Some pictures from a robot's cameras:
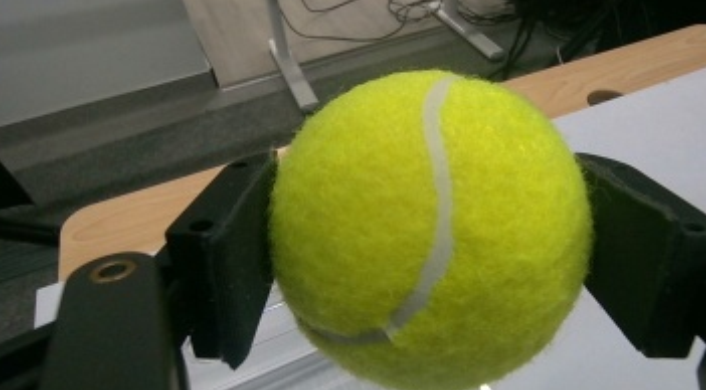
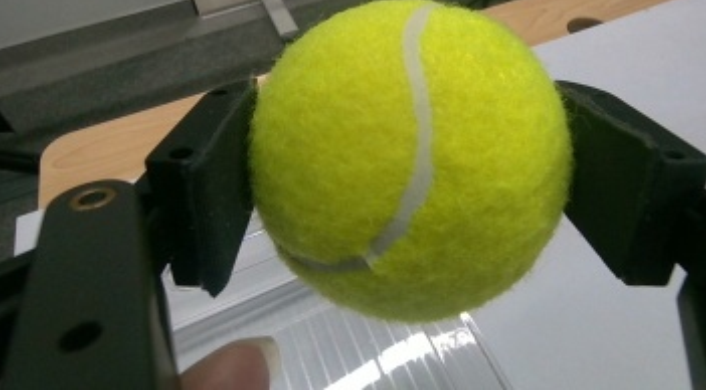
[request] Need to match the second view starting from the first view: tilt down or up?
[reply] Down
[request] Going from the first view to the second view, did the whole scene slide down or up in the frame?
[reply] Up
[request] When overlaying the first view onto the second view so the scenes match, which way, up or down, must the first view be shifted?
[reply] Up
